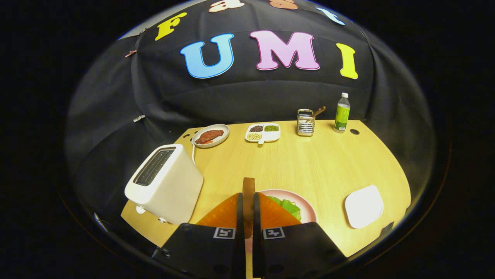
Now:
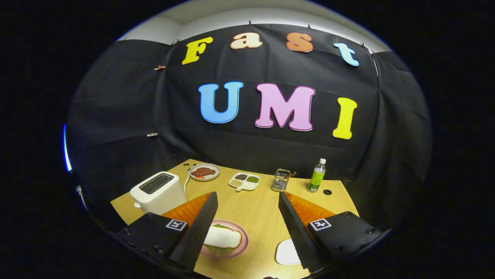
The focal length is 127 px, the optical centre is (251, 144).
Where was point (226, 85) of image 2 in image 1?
[213, 39]
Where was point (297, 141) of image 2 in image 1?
[307, 80]
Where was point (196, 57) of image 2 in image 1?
[171, 30]
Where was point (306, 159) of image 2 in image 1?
[322, 98]
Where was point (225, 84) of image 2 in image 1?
[212, 38]
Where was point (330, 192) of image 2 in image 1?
[357, 131]
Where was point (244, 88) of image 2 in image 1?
[235, 38]
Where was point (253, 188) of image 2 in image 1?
[277, 138]
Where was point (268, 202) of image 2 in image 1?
[303, 151]
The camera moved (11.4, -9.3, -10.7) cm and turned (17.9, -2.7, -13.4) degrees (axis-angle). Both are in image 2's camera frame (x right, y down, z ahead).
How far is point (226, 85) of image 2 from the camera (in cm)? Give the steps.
Same point in image 1: (213, 39)
Lens distortion: too large to triangulate
Depth by eye ≈ 70.9 cm
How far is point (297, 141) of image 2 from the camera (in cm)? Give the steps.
Same point in image 1: (307, 80)
Lens distortion: too large to triangulate
Depth by eye ≈ 72.0 cm
